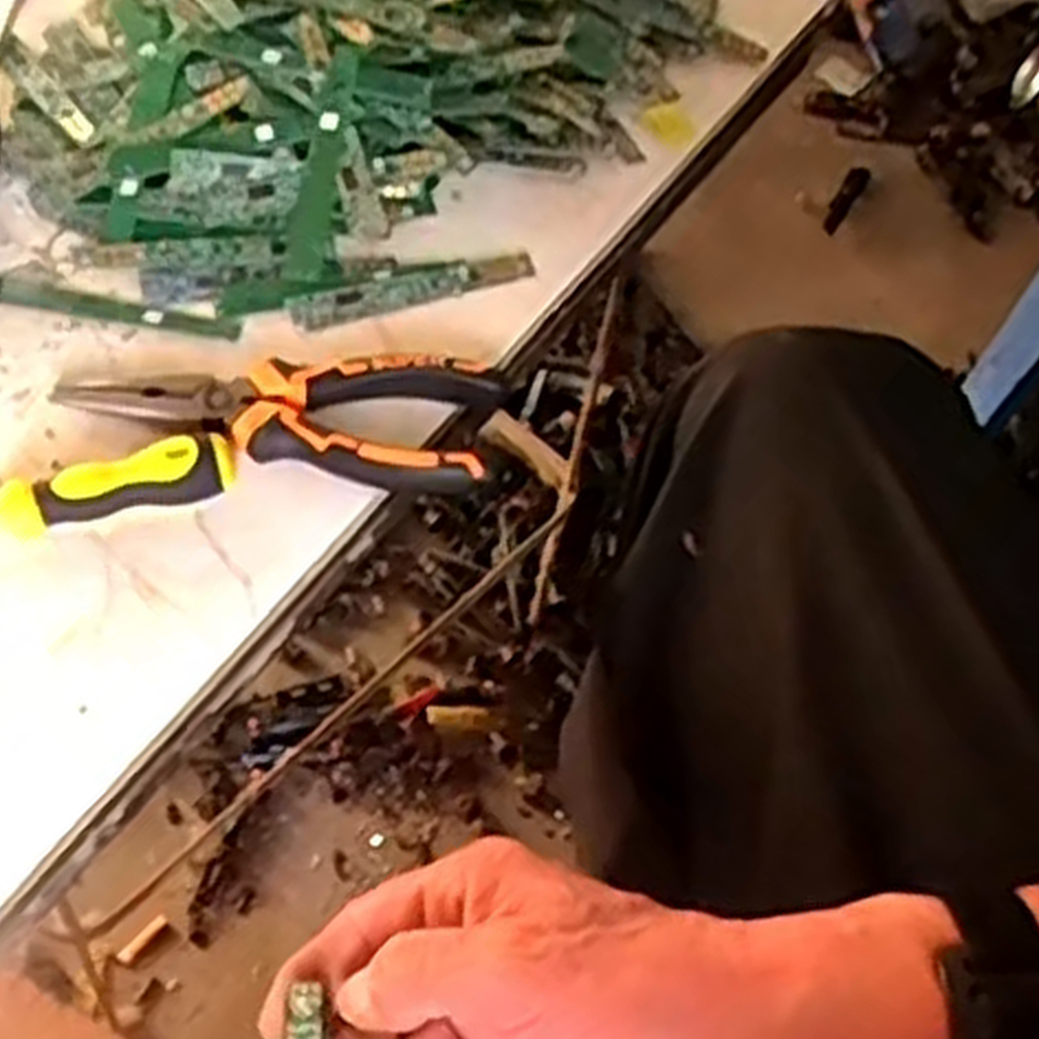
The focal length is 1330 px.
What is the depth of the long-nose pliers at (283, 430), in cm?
48.4
